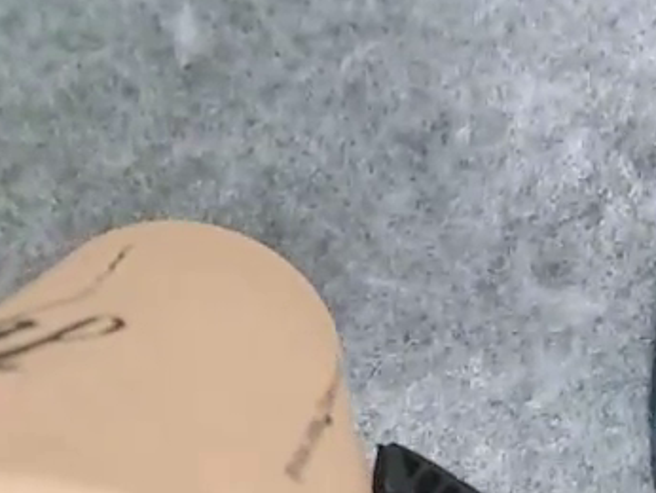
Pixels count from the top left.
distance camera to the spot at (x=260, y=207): 6 inches
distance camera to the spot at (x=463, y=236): 7 inches
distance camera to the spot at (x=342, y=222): 7 inches
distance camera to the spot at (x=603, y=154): 7 inches
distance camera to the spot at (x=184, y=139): 6 inches
